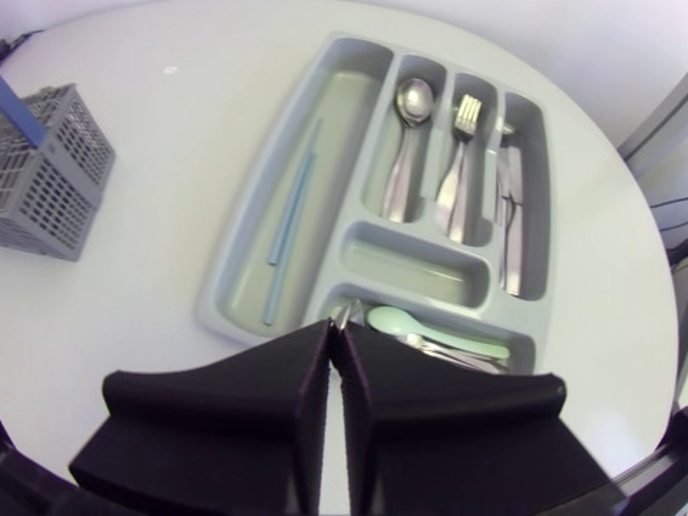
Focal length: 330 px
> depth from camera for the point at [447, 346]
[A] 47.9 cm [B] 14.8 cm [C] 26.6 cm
[C]
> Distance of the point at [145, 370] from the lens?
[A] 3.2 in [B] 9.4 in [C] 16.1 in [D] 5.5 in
[B]
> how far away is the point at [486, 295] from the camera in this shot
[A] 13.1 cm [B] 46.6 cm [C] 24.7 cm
[C]
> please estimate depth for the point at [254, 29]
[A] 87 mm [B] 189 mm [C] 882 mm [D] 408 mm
[D]
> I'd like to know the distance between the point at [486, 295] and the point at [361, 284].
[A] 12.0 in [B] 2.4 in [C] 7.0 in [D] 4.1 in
[D]
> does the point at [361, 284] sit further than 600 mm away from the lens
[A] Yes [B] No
[B]
